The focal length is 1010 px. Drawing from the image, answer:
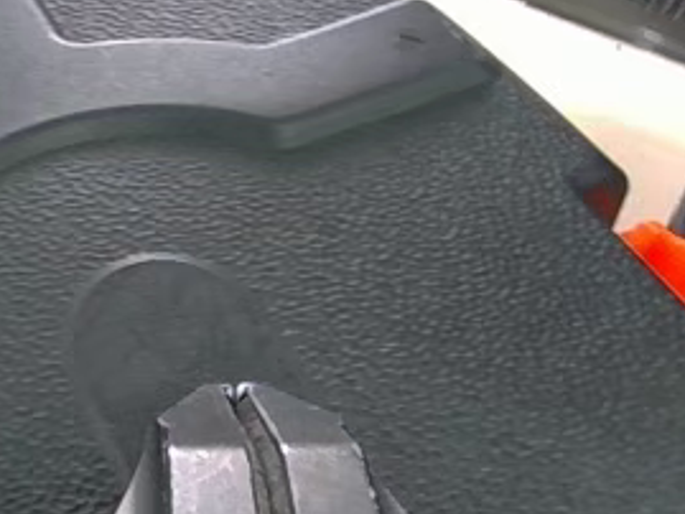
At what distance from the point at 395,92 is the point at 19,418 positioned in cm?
7.3

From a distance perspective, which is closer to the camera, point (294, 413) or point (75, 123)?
point (294, 413)

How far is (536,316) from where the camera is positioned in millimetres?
134

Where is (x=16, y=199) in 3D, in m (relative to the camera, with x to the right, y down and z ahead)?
(-0.043, -0.008, 0.130)

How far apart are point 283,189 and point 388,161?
1.6cm

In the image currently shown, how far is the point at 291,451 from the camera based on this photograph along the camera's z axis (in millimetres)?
77

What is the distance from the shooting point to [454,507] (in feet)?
0.351

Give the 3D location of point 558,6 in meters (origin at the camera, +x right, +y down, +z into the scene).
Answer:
(0.039, -0.046, 0.204)

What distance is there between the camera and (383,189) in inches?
5.62

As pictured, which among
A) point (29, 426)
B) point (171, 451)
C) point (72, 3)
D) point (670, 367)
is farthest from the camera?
point (72, 3)

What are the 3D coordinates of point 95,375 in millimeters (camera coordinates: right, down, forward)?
(-28, 13, 113)

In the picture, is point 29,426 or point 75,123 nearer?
point 29,426

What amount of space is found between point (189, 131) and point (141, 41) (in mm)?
17

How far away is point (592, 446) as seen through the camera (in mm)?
115

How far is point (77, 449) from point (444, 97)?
0.258 feet

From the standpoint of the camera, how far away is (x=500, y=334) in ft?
0.427

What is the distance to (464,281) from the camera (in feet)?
0.442

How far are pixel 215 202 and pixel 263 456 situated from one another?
0.206ft

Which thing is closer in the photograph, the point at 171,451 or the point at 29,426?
the point at 171,451

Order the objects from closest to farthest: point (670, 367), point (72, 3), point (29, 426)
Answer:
1. point (29, 426)
2. point (670, 367)
3. point (72, 3)

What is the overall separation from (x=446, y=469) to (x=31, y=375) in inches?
1.88

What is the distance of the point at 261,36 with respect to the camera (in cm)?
15.8

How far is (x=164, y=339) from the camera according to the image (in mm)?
116
